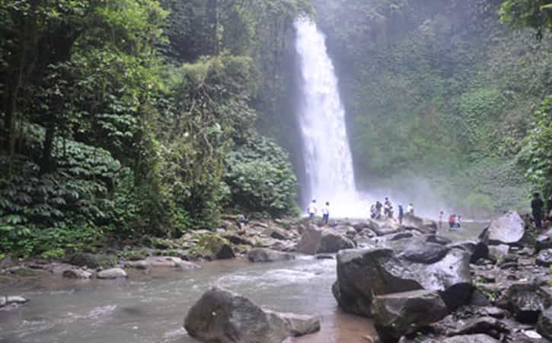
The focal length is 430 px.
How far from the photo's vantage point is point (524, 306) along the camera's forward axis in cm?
486

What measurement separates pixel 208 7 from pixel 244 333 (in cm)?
1799

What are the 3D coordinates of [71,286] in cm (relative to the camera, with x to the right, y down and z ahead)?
(-346, 195, 725)

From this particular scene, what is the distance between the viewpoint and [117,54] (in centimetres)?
1070

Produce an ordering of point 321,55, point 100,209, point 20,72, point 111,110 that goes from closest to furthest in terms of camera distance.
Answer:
point 20,72
point 100,209
point 111,110
point 321,55

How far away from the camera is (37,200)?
9336 mm

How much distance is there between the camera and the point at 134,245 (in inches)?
406

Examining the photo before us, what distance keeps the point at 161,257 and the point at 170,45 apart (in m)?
12.9

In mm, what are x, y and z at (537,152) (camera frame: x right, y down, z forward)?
(6177, -458, 10109)

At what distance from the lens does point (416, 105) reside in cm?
3416

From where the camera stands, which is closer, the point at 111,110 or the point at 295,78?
the point at 111,110

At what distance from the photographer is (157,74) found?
47.5 feet

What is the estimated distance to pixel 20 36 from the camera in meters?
8.62

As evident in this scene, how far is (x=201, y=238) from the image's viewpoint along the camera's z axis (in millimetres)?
11039

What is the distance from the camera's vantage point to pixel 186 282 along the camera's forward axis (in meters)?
7.96

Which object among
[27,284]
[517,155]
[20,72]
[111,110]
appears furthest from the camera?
[517,155]

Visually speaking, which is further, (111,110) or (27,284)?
(111,110)

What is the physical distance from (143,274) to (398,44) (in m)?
34.4

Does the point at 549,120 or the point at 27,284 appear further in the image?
the point at 549,120

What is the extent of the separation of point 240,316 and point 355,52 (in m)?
34.0

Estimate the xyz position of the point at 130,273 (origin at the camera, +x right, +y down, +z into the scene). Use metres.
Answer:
(-2.89, 2.02, 8.52)

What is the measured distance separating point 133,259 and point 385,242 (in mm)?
7705

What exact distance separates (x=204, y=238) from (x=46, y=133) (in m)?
4.46
